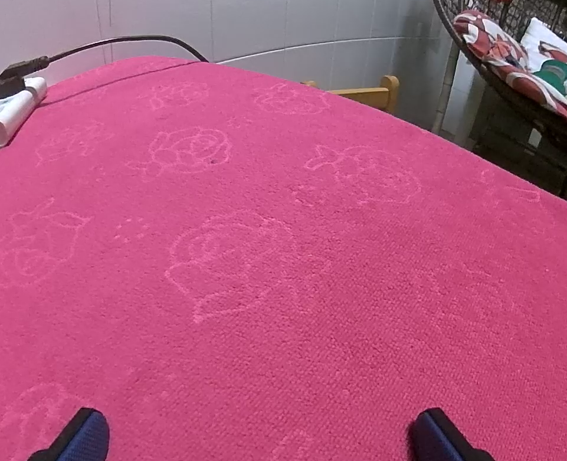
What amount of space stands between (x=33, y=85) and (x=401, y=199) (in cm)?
36.3

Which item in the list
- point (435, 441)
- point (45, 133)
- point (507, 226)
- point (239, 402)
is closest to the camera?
point (435, 441)

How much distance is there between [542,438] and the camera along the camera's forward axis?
0.091 meters

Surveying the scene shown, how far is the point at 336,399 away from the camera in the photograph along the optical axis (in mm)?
105

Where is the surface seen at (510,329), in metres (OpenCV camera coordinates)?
(0.096, 0.036, 0.127)

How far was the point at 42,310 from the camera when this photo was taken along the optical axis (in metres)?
0.125

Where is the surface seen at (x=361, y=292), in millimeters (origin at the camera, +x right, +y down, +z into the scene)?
(31, 24, 138)

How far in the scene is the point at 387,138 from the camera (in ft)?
0.783

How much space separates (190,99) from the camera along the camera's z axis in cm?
28.2

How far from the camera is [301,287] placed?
0.139 m

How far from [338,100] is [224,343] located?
0.763 ft

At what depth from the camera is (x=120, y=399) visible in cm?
10.0

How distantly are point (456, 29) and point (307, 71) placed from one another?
0.433m

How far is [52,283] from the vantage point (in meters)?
0.136

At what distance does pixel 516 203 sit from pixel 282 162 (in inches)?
5.81

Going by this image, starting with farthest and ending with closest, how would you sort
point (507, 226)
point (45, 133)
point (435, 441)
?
point (45, 133), point (507, 226), point (435, 441)

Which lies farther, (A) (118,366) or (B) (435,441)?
(A) (118,366)

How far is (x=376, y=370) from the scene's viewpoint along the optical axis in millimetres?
113

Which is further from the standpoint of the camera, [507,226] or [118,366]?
[507,226]

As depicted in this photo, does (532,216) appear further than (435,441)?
Yes

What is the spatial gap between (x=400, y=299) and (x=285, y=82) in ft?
0.797

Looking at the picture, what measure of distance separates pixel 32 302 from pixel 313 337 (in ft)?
0.394

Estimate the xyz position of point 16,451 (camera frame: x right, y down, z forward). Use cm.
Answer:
(-9.2, 7.0, 8.1)
